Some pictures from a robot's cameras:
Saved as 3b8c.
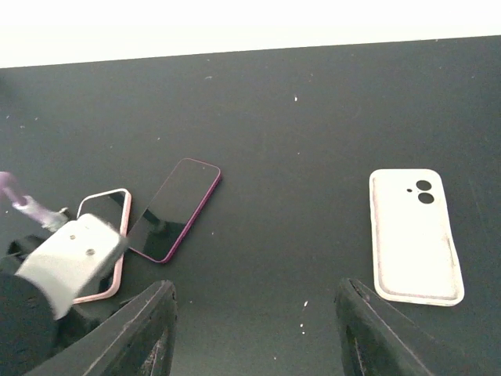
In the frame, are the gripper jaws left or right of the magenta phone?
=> right
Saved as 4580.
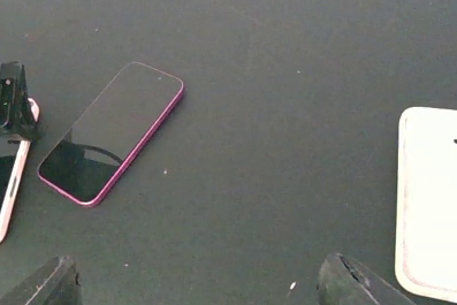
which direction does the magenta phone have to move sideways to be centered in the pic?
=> right
